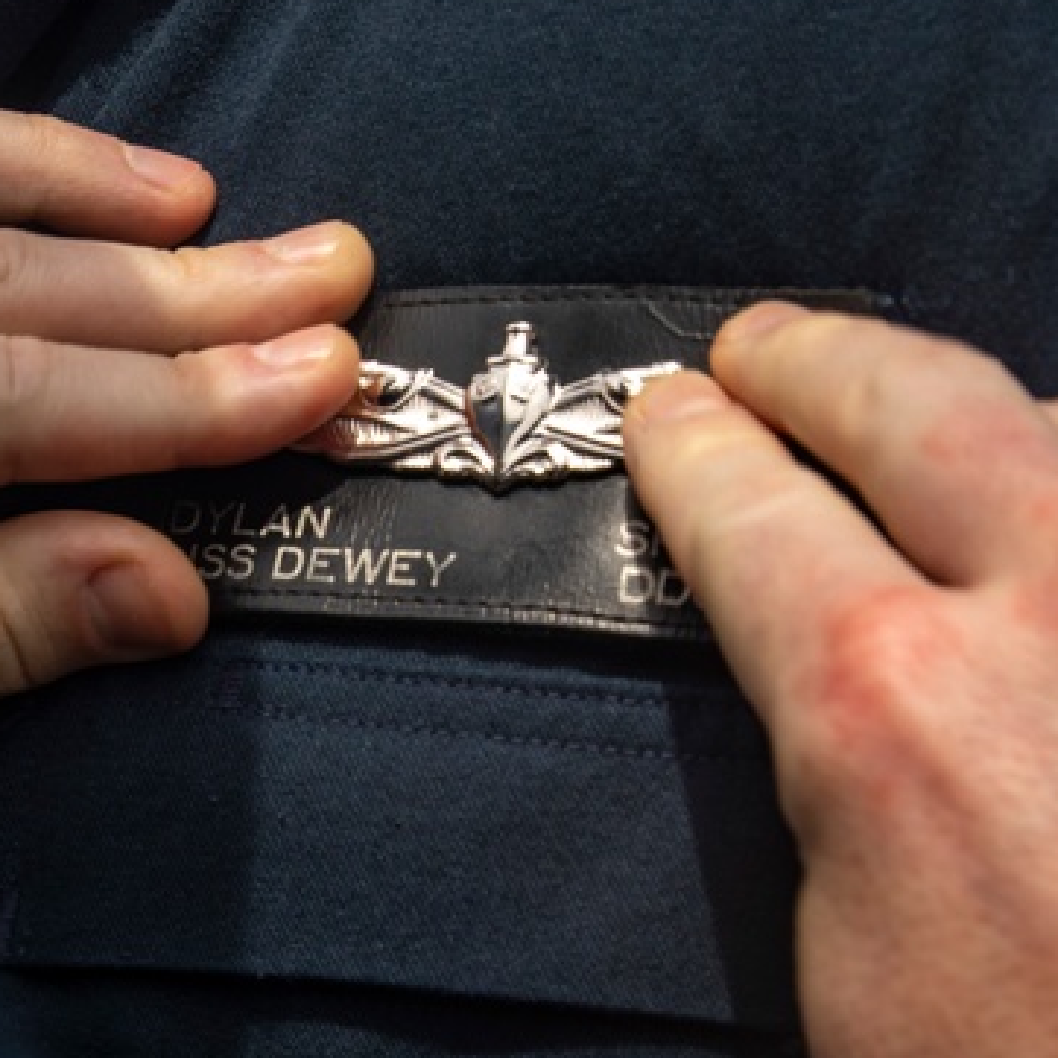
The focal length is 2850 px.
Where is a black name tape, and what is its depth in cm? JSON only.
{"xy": [463, 469], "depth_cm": 39.9}
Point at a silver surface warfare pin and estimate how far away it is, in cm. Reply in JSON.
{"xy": [486, 419], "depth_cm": 39.8}
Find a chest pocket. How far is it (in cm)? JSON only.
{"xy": [396, 831], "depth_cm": 40.2}
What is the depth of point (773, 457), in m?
0.37
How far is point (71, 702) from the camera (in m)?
0.42
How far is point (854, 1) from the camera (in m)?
0.39
